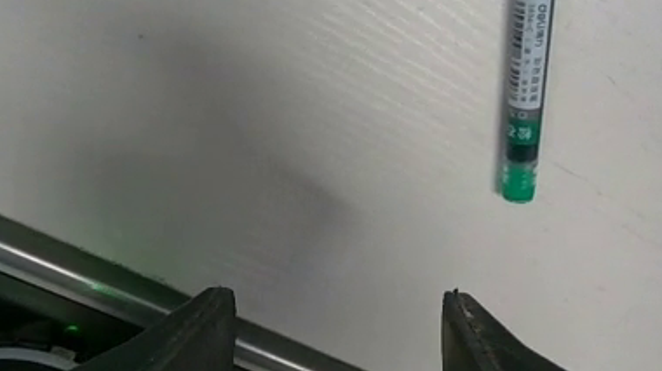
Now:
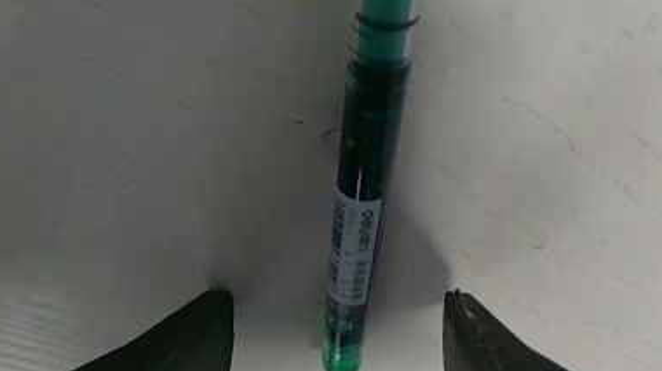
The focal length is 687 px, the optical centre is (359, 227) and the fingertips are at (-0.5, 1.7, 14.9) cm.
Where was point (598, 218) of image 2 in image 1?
out of view
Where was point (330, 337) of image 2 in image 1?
[511, 151]
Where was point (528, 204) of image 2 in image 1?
[656, 25]
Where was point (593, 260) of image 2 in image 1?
out of view
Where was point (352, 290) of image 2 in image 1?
[530, 90]
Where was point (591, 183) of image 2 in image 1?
out of view
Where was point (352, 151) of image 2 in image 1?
out of view
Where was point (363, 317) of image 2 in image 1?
[539, 127]
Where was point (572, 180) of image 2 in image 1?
out of view
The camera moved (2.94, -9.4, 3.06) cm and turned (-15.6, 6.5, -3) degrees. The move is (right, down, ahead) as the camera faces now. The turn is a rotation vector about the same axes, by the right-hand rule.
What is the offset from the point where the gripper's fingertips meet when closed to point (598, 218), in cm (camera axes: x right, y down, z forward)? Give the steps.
Same point in image 1: out of view, so can't triangulate
Estimated depth ≈ 14.4 cm
Right of the camera = (x - centre x) × depth / focal length = (598 - 359) × 14.4 / 687 = 5.0 cm
Down from the camera = (y - centre y) × depth / focal length = (218 - 227) × 14.4 / 687 = -0.2 cm
Offset = (right, down, depth) - fingertips = (5.0, -0.2, 14.4) - (-0.5, 1.7, 14.9) = (5.5, -1.9, -0.5) cm
Between the fingers? no
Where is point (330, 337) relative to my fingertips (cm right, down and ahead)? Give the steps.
Same point in image 1: (511, 151)
Lens distortion: small
Without the rotation = (511, 151) rotated by (15.6, -6.5, 3) degrees = (447, -39)
Disparity in y = -39 - 337 = -376 px
Pixels from centre = -39 - 227 = -266 px
Depth = (focal length × move down - pixels from centre × move ahead) / disparity = (687 × (-9.4) - (-266) × 3.06) / (-376) = (-6457.8 - (-813.96)) / (-376) = -5643.84 / (-376) = 15.0 cm
Right of the camera = (x - centre x) × depth / focal length = (330 - 359) × 15.0 / 687 = -0.6 cm
Down from the camera = (y - centre y) × depth / focal length = (337 - 227) × 15.0 / 687 = 2.4 cm
Offset = (right, down, depth) - fingertips = (-0.6, 2.4, 15.0) - (-0.5, 1.7, 14.9) = (-0.1, 0.7, 0.1) cm
Between the fingers? yes
